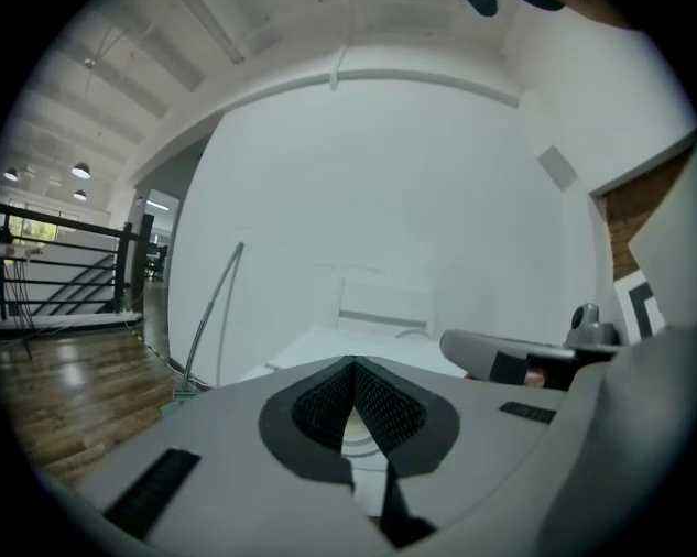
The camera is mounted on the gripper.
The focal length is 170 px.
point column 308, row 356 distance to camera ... 12.4 inches
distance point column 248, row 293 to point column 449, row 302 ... 31.6 inches
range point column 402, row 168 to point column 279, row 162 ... 22.8 inches
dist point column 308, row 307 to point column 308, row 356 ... 12.1 inches
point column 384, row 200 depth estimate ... 23.1 inches
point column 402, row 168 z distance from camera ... 22.9 inches
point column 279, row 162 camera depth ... 26.8 inches
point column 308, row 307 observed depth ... 24.1 inches
